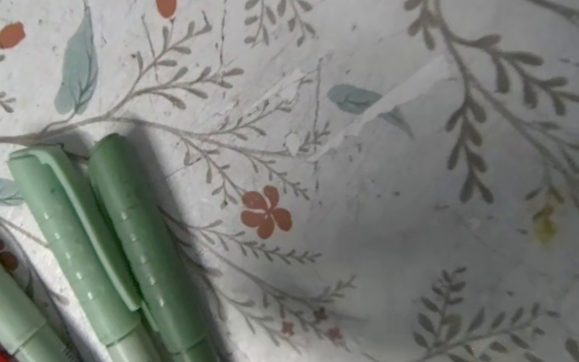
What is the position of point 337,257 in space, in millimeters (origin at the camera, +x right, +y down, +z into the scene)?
(12, 19, 130)

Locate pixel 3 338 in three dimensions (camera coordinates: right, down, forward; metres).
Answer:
(-0.084, 0.043, 0.125)

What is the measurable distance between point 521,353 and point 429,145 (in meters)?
0.057

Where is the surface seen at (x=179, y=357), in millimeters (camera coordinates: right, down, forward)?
(-31, 45, 124)

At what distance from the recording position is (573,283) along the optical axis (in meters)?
0.128

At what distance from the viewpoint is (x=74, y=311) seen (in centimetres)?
13.7

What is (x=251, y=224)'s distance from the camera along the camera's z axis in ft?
0.428

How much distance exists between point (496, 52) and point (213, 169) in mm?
79

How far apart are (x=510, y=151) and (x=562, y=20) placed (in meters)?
0.032

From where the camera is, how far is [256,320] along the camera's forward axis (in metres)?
0.134

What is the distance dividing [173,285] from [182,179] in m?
0.028

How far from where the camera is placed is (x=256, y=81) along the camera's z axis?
12.6cm

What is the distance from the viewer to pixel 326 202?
12.9 cm

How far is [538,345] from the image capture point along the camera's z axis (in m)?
0.131

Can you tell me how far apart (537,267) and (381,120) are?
0.175 ft

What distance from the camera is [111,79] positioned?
12.7 cm

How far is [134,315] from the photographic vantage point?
12.7 cm
